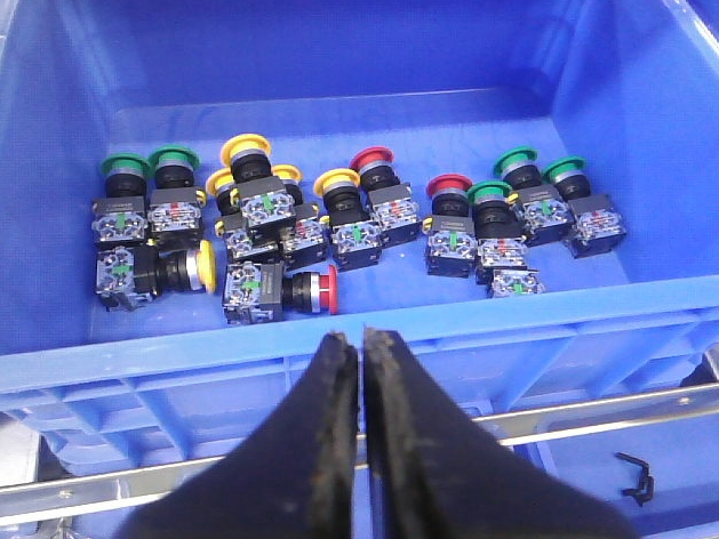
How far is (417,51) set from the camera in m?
0.49

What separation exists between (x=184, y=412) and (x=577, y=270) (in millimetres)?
309

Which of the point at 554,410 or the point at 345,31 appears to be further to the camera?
the point at 345,31

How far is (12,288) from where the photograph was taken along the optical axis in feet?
0.93

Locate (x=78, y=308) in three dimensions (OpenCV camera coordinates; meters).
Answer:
(-0.180, 0.025, 0.363)

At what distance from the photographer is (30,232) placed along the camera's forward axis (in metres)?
0.31

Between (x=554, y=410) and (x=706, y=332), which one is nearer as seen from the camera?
(x=706, y=332)

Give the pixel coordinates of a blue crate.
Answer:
(541,320)

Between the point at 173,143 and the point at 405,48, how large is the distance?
0.711 ft

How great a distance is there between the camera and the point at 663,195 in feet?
1.27

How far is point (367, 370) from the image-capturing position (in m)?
0.11

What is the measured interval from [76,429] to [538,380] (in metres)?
0.26

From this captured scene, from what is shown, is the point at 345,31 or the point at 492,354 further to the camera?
the point at 345,31

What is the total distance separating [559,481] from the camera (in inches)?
2.45

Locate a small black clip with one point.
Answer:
(646, 483)

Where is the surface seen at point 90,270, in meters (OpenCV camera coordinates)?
(-0.186, 0.000, 0.390)

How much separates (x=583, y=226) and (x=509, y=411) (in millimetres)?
156

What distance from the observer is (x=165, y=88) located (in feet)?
1.57

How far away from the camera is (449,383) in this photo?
1.064ft
